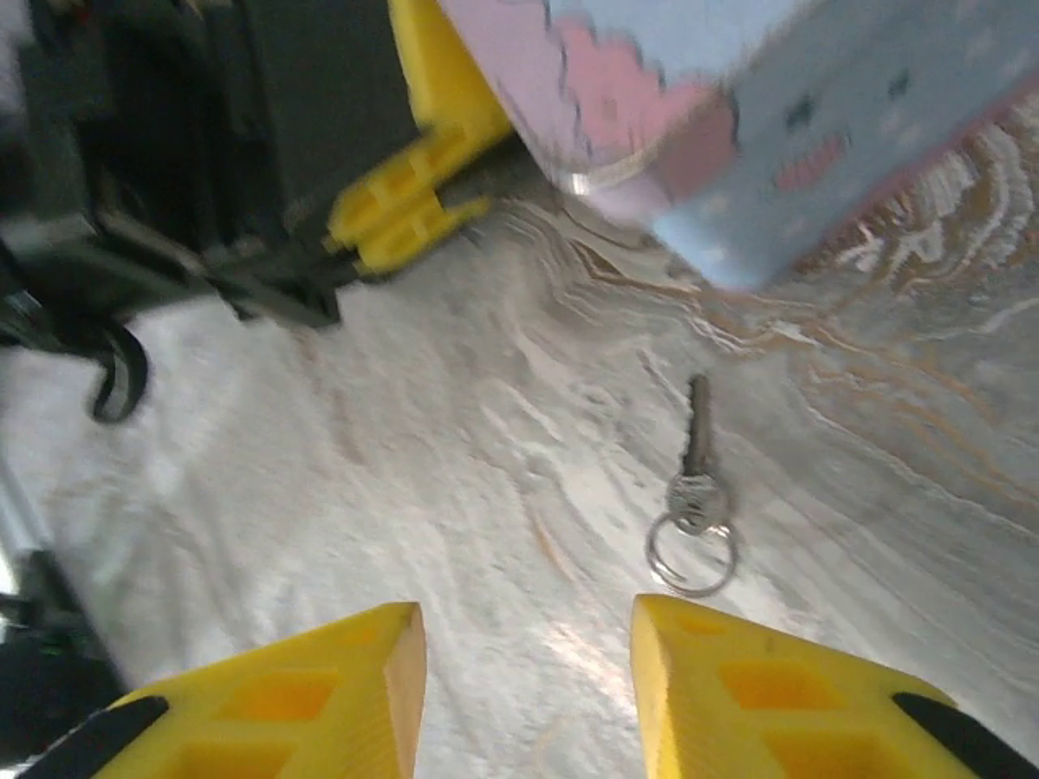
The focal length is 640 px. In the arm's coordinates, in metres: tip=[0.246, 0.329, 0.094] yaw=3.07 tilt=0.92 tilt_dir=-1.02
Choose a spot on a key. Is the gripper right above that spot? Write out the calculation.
Key: pixel (695, 430)
Spot straight below the gripper: (717, 600)
Offset right in the picture ≈ -0.001 m
Offset up in the picture ≈ 0.041 m
Picture right, in the arm's axes = (cos(yaw), sin(yaw)) = (cos(3.07), sin(3.07)) = (-0.997, 0.072)
Picture up, in the arm's axes = (-sin(yaw), cos(yaw)) = (-0.072, -0.997)
Move = offset right · picture right + offset up · picture up = -0.001 · (-0.997, 0.072) + 0.041 · (-0.072, -0.997) = (-0.002, -0.041) m
Target = tip + move = (0.246, 0.329) + (-0.002, -0.041) = (0.244, 0.288) m
Distance to move = √((-0.002)² + (-0.041)²) = 0.041 m
Lined up (within 0.02 m)? 0.041 ≥ 0.02, so no
